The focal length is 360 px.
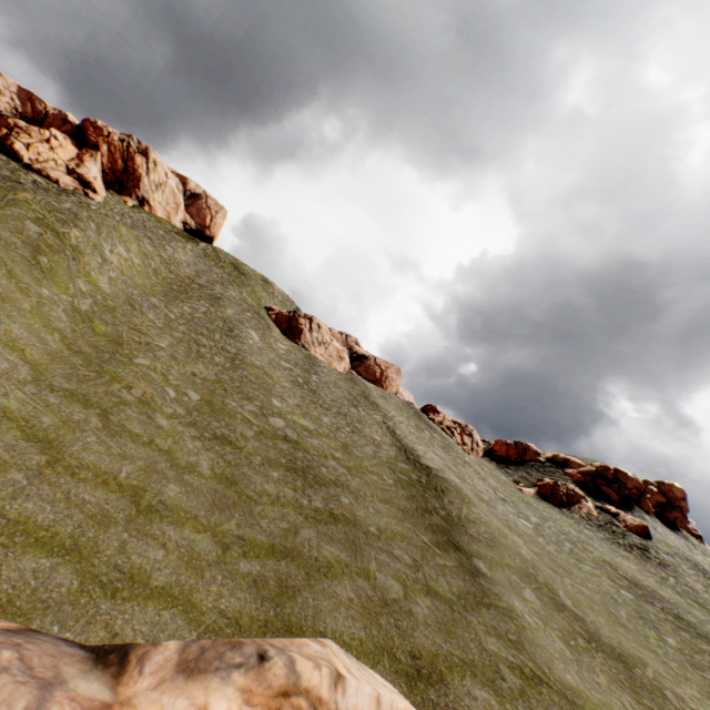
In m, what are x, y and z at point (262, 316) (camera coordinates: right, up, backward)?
(-13.15, 5.43, -50.41)

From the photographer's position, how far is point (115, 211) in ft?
165

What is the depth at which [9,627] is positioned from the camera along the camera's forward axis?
17.5ft

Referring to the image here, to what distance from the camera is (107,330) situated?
69.9 feet

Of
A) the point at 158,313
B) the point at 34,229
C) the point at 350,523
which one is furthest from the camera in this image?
the point at 158,313

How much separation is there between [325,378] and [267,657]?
35.8m

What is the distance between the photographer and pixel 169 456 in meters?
15.1

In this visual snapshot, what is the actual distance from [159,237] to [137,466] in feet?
158

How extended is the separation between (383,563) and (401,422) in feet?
83.3

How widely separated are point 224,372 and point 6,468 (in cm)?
1717

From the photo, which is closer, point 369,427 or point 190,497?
point 190,497

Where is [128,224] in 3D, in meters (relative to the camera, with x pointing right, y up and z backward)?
(-30.69, 17.64, -48.03)

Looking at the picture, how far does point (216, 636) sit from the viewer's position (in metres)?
9.05

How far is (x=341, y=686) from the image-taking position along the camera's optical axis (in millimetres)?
6848

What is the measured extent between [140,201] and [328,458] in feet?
196

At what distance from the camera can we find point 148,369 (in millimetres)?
20516

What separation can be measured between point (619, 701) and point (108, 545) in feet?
62.6

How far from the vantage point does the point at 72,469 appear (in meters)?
11.4

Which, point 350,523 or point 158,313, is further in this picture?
point 158,313

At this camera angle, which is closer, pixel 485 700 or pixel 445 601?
pixel 485 700

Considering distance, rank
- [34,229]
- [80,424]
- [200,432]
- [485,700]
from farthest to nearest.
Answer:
[34,229]
[200,432]
[80,424]
[485,700]

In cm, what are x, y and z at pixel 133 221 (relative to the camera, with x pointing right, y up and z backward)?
(-3143, 1898, -5041)

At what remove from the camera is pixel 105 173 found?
55750 mm
